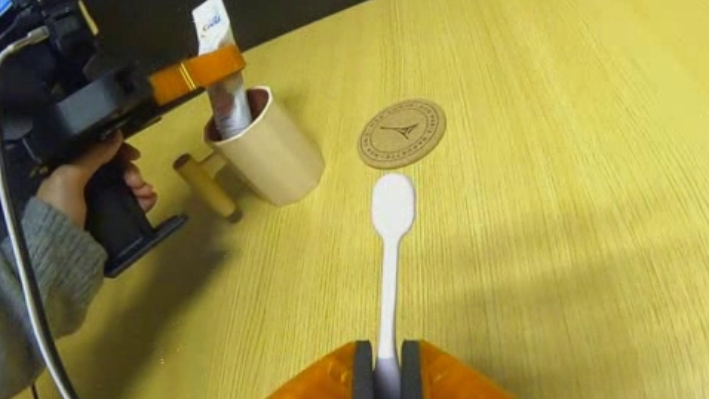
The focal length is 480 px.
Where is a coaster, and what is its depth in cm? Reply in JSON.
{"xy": [402, 131], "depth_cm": 45.8}
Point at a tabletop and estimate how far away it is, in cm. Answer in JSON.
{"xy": [678, 189], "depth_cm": 27.6}
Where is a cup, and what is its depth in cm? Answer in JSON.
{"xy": [273, 153], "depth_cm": 42.1}
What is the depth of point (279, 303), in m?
0.366
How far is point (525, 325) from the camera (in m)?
0.263
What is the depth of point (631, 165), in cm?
31.1
